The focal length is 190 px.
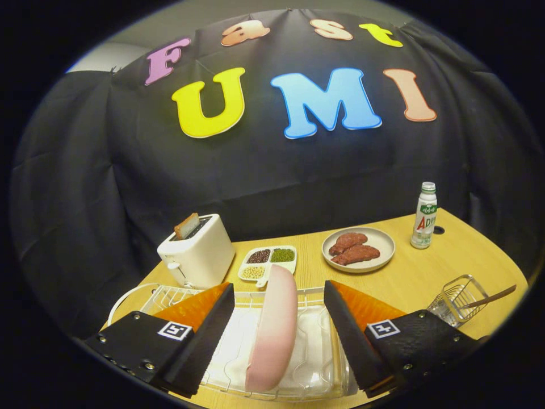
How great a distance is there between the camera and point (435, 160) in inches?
20.70

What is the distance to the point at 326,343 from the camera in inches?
8.11

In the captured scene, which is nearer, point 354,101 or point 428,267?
point 428,267

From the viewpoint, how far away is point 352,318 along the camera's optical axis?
0.077 meters

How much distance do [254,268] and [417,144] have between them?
2.541 feet

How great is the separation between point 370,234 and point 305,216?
25.5 cm

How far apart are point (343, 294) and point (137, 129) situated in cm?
98.7

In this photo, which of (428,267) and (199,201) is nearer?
(428,267)

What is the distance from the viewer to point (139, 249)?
31.87 inches

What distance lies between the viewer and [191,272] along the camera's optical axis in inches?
14.75

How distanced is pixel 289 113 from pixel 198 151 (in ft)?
1.212

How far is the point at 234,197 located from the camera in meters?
0.689

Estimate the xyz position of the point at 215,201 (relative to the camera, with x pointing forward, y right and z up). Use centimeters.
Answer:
(70.1, -22.2, 1.3)

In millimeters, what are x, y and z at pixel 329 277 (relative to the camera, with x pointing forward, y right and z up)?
(392, 133, -197)

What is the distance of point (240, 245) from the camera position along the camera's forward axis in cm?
66.2

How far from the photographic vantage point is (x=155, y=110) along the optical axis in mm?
600

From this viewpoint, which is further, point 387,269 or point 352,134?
point 352,134
